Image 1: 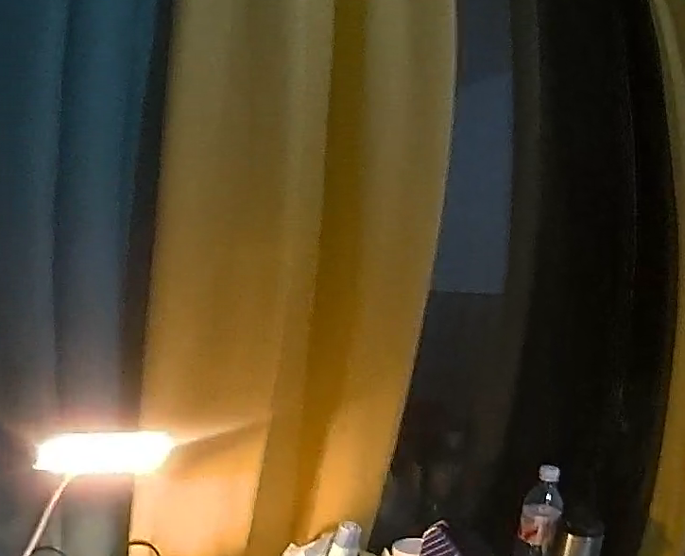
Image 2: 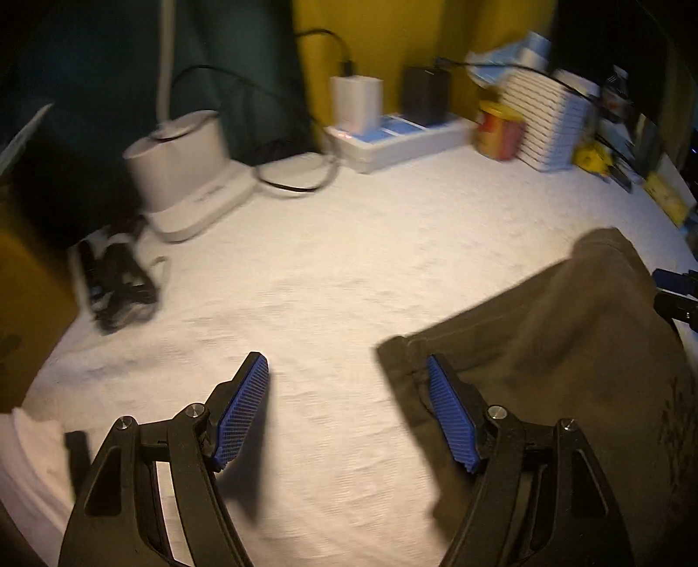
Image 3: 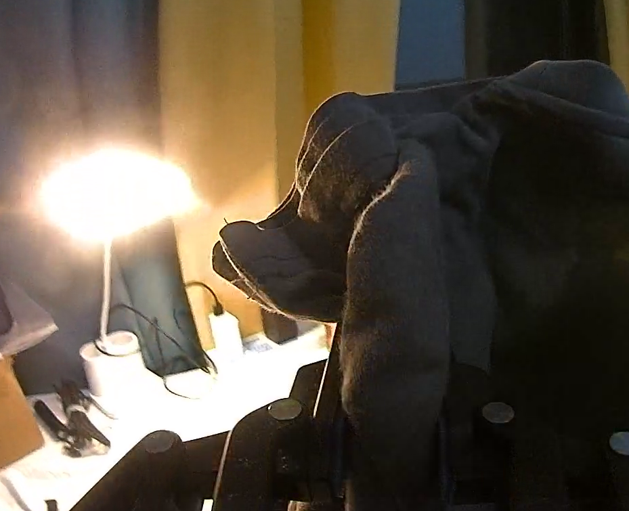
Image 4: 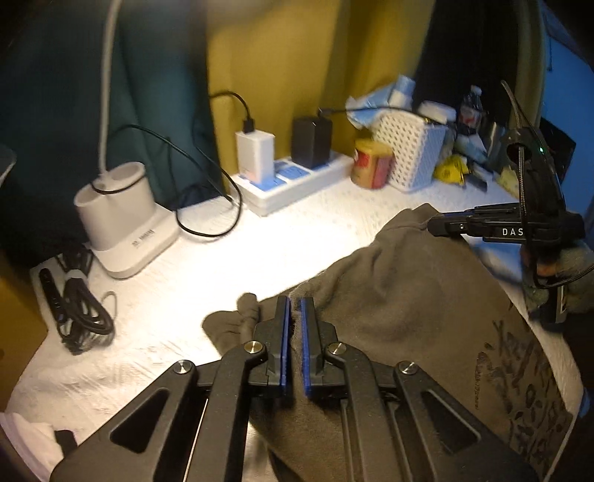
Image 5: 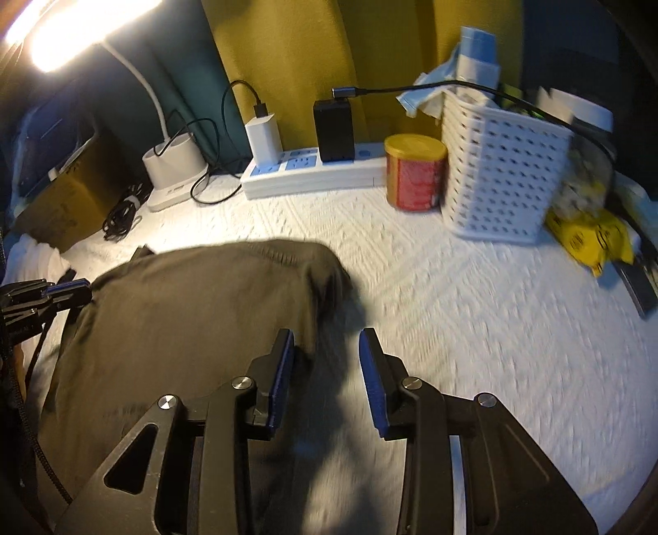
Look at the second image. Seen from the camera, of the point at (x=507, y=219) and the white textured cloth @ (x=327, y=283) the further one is the point at (x=507, y=219).
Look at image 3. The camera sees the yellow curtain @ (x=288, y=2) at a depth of 46.6 cm.
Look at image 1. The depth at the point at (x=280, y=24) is 56.1 cm.
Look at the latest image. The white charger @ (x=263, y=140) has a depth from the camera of 24.6 cm.
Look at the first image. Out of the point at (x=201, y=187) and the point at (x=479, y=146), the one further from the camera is the point at (x=479, y=146).
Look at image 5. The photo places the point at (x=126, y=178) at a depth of 35.8 cm.
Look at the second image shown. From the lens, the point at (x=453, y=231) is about 17.9 cm away.
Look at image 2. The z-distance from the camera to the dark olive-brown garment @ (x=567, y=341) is 10.5 cm.
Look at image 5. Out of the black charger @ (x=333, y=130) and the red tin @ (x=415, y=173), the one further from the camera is the black charger.
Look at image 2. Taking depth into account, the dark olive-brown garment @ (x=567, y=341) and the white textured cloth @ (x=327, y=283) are 14.1 cm apart.
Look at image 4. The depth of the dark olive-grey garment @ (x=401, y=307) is 14.7 cm.
